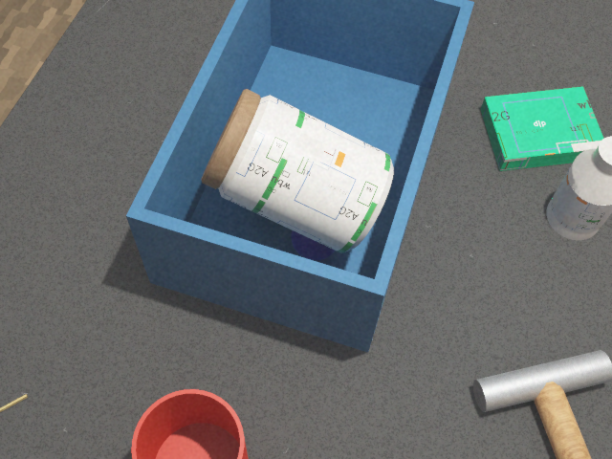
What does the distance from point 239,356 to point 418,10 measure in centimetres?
34.8

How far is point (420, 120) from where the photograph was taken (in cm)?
77.2

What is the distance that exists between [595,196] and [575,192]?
19 millimetres

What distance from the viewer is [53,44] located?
62.91 inches

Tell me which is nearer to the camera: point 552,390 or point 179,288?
point 552,390

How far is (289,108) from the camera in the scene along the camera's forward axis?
1.932 feet

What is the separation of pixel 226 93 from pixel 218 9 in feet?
0.59

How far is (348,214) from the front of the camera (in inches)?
22.85

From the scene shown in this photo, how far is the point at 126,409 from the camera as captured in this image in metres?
0.63

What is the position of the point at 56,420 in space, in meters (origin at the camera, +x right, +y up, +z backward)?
(-0.200, -0.153, -0.626)

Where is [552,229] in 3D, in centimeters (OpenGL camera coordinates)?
(22.8, 0.0, -72.0)

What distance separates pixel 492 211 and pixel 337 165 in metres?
0.22

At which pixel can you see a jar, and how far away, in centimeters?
(299, 172), 57.0 centimeters

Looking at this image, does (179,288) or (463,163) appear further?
(463,163)

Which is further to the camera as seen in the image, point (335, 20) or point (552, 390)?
point (335, 20)

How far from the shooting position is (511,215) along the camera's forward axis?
0.73 meters

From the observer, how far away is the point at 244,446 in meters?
0.54

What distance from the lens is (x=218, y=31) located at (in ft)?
2.71
